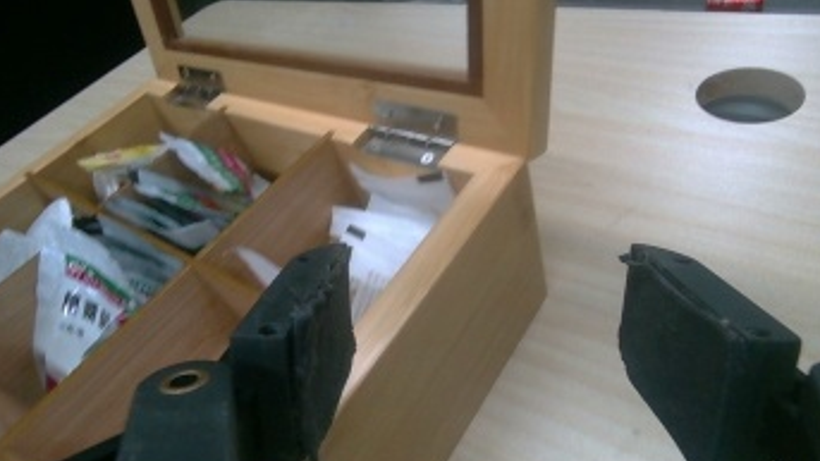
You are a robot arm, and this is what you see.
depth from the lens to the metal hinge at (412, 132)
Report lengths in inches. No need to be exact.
7
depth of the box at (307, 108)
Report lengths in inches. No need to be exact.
9
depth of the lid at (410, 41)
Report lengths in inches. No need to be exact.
16
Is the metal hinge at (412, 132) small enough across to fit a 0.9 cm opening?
Nope
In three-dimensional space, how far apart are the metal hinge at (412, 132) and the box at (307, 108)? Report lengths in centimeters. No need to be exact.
6
